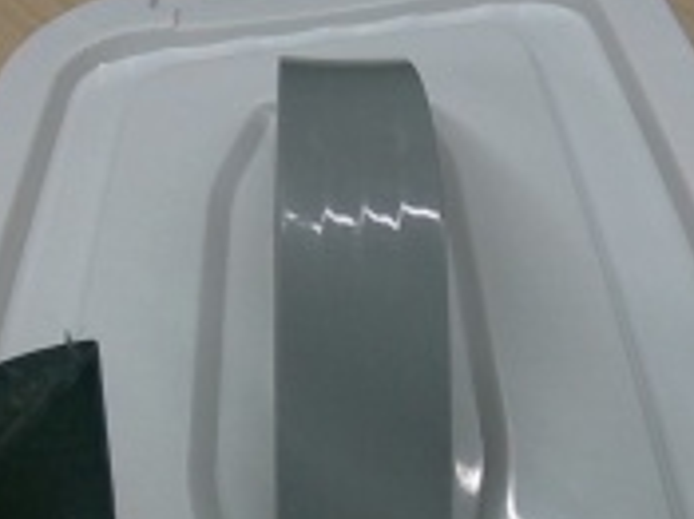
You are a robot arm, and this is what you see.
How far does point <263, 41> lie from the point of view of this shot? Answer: ~26.5 cm.
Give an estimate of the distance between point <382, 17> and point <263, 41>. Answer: ~3.6 cm.
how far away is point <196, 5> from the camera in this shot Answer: ~26.8 cm.
